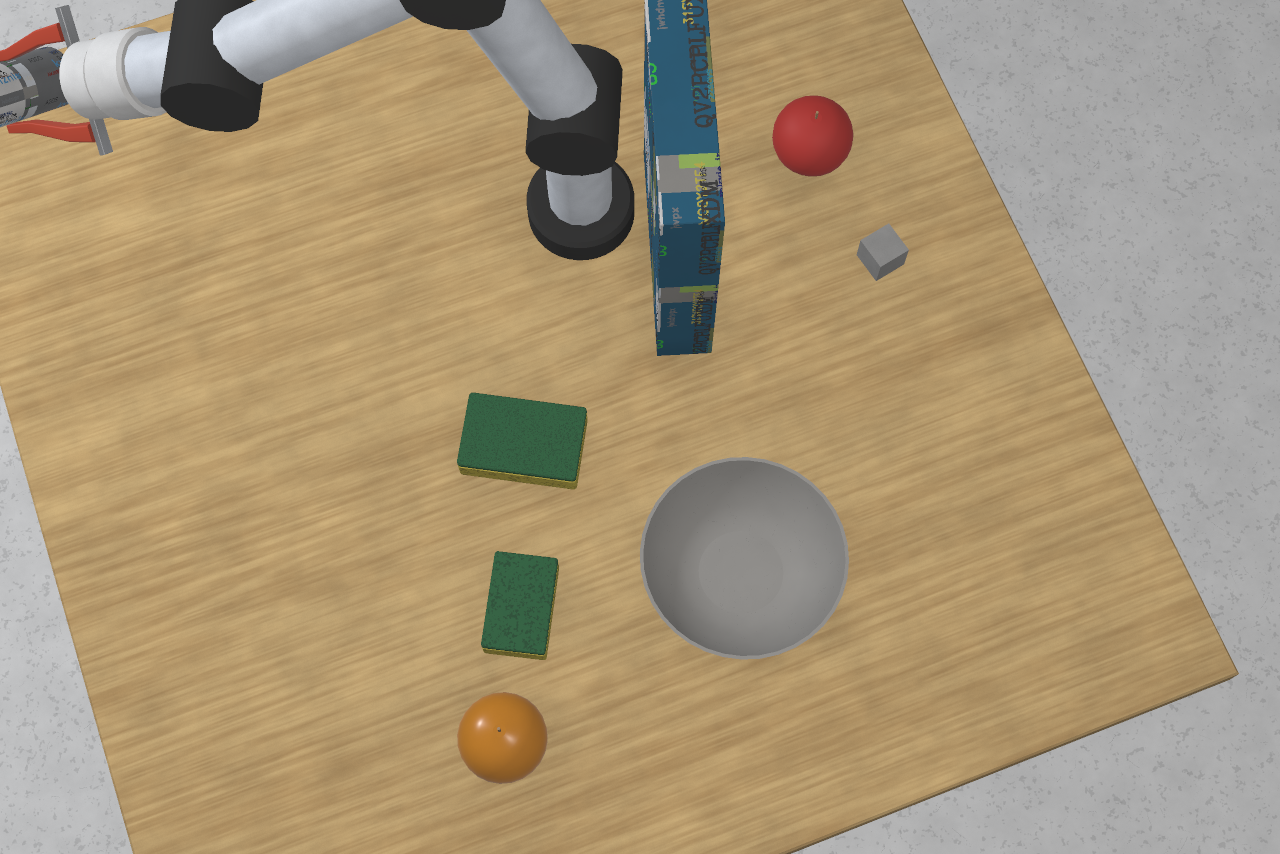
Let me know the depth of the spot at pixel 296,346.
Answer: about 5.4 ft
Need depth of the sponge at 522,440 from the camera.
Answer: about 5.2 ft
Give an estimate of the distance between the spot at pixel 785,126 and the box at 682,175.
Answer: about 1.0 ft
closer to camera: the block at 882,252 or the box at 682,175?
Answer: the box
The spot at pixel 1217,511 vs the spot at pixel 861,718: is the first one farther from the camera?
Answer: yep
